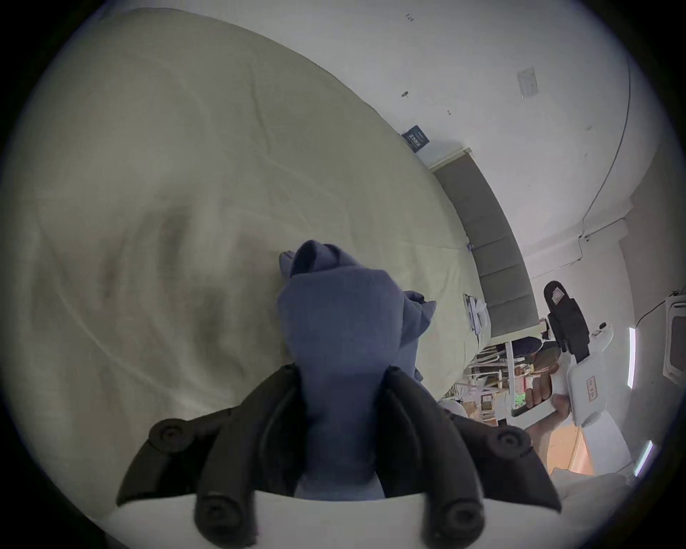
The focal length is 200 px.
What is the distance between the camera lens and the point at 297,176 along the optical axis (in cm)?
20.9

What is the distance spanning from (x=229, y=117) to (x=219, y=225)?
0.145 meters

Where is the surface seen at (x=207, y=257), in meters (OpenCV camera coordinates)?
(-0.094, -0.013, 0.120)

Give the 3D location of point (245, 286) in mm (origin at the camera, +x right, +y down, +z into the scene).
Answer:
(-71, 8, 136)

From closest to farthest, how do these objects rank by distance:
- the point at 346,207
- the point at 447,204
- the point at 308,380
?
the point at 308,380 → the point at 346,207 → the point at 447,204

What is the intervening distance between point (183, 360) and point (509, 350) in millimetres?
1271

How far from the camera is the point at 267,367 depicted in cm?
12.8

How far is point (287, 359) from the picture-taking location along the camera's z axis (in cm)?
14.1

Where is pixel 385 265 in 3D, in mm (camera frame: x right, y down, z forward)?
(61, -14, 288)

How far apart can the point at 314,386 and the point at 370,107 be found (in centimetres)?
102.7

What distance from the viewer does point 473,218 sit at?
970mm

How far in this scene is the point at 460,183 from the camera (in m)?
1.036

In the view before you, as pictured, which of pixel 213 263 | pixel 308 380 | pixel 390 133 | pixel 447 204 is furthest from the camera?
pixel 447 204

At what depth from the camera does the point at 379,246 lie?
0.292 metres

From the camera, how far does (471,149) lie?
3.337ft

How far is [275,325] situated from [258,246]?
0.064m

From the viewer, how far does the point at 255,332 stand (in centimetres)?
13.1

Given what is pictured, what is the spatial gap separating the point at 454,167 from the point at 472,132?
0.958 feet

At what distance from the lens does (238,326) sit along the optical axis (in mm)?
124

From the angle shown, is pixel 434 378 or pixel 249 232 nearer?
pixel 249 232

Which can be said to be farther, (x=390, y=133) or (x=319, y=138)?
(x=390, y=133)

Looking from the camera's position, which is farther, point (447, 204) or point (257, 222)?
point (447, 204)

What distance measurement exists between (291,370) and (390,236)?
0.280 meters
